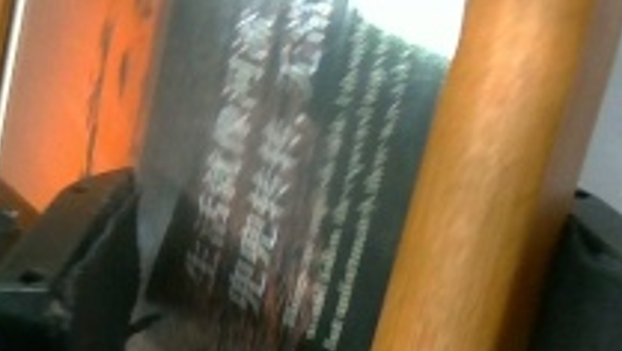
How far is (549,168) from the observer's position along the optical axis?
70 millimetres

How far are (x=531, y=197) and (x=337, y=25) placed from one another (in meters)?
0.03

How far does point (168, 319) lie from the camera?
9.9 centimetres

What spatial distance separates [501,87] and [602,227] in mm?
24

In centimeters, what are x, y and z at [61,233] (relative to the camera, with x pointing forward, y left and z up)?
(7.9, 3.1, -0.7)

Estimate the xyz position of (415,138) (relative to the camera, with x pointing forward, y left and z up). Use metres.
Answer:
(0.075, -0.012, 0.004)

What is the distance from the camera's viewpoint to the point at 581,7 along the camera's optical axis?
0.07 metres

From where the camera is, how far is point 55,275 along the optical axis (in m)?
0.07

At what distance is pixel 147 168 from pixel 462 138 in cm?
6.6

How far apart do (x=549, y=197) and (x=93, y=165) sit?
3.30 inches

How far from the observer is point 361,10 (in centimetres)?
8.1

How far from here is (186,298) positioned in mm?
96

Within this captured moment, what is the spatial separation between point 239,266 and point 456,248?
0.107 ft

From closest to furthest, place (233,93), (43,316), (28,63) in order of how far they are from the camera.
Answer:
(43,316) → (233,93) → (28,63)

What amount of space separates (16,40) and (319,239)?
97 millimetres

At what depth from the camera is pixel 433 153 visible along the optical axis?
0.07m

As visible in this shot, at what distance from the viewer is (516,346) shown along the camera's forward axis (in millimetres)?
78

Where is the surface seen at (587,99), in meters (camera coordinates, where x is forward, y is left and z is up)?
(0.074, -0.030, 0.008)

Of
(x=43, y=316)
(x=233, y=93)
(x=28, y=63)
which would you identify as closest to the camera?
(x=43, y=316)

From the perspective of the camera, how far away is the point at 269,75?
3.53 inches

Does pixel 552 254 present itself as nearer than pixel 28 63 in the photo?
Yes

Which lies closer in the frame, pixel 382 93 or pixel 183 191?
pixel 382 93
